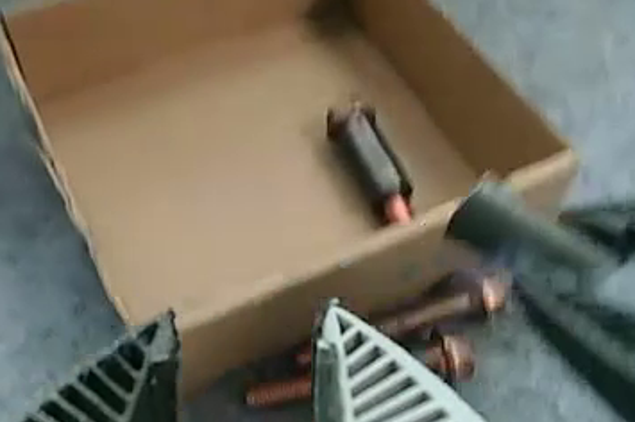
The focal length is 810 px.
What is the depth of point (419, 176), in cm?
31.6
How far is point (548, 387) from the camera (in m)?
0.266
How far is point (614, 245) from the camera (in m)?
0.175
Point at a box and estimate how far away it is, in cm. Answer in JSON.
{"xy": [179, 81], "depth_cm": 35.1}
